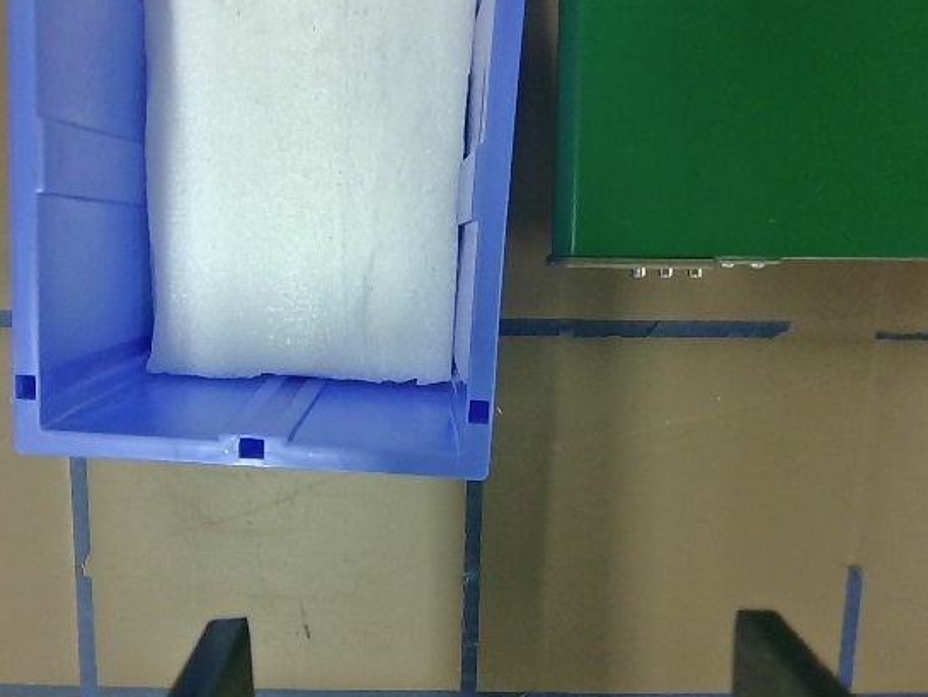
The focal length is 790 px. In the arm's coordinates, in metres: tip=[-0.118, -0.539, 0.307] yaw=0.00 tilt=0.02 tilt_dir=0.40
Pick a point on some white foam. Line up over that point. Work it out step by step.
White foam: at (309, 60)
Where the gripper would land: (449, 434)
Offset right in the image ≈ -0.066 m
Offset up in the image ≈ 0.184 m
Image right, in the arm's axes = (cos(yaw), sin(yaw)) = (cos(0.00), sin(0.00)) = (1.000, 0.000)
Image up, in the arm's axes = (-sin(yaw), cos(yaw)) = (0.000, 1.000)
Move = offset right · image right + offset up · image up = -0.066 · (1.000, 0.000) + 0.184 · (0.000, 1.000) = (-0.066, 0.184) m
Target = tip + move = (-0.118, -0.539) + (-0.066, 0.184) = (-0.184, -0.355) m
Length of the move = √((-0.066)² + 0.184²) = 0.195 m
Lined up before the move (within 0.02 m)? 0.195 ≥ 0.02, so no
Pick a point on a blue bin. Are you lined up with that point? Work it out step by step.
Blue bin: at (89, 401)
Where the gripper would land: (449, 434)
Offset right in the image ≈ -0.168 m
Offset up in the image ≈ 0.016 m
Image right, in the arm's axes = (cos(yaw), sin(yaw)) = (cos(0.00), sin(0.00)) = (1.000, 0.000)
Image up, in the arm's axes = (-sin(yaw), cos(yaw)) = (0.000, 1.000)
Move = offset right · image right + offset up · image up = -0.168 · (1.000, 0.000) + 0.016 · (0.000, 1.000) = (-0.168, 0.016) m
Target = tip + move = (-0.118, -0.539) + (-0.168, 0.016) = (-0.286, -0.523) m
Length of the move = √((-0.168)² + 0.016²) = 0.169 m
Lined up (within 0.02 m)? 0.169 ≥ 0.02, so no
